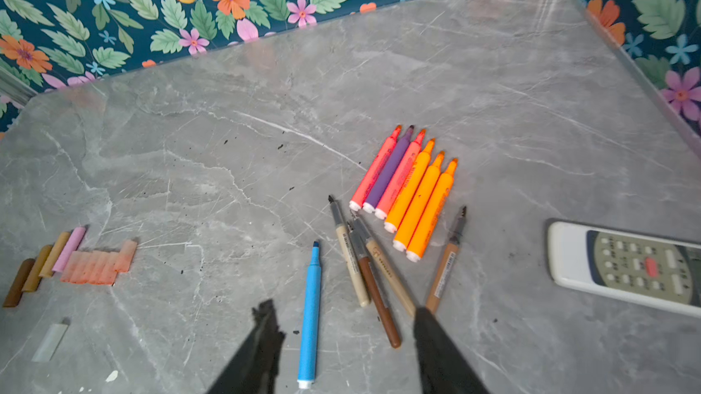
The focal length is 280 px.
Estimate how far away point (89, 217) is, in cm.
43.0
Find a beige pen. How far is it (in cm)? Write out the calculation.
Position in the image: (349, 255)
Opposite edges: (330, 195), (365, 306)
Apparent size = √((365 − 330)² + (306 − 195)²) = 116 px
True size ≈ 12.2 cm
Distance = focal length × true size ÷ apparent size = 280 × 12.2 ÷ 116 = 29.4 cm
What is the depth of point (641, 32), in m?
0.37
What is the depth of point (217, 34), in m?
0.57
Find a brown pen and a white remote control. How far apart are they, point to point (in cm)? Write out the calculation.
Brown pen: at (454, 245), depth ≈ 27.6 cm
White remote control: at (658, 272), depth ≈ 22.7 cm
Gap across the image ≈ 14.7 cm
Depth gap = 27.6 − 22.7 = 4.9 cm
Distance = √(gap across the image² + depth gap²) = √(14.7² + 4.9²) = 15.5 cm
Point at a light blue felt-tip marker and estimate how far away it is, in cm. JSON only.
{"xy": [313, 272], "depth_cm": 29.8}
